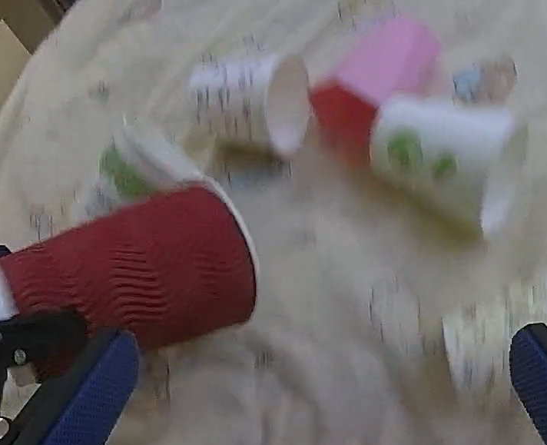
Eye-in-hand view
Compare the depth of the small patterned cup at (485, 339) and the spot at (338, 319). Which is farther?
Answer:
The spot at (338, 319)
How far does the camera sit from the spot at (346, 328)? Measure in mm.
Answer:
269 millimeters
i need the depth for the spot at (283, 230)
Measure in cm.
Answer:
31.2 centimeters
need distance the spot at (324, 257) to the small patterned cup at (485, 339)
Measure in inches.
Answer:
4.7 inches
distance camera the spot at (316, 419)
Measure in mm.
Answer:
251 millimeters
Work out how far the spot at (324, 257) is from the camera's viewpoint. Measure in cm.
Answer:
29.3 centimeters
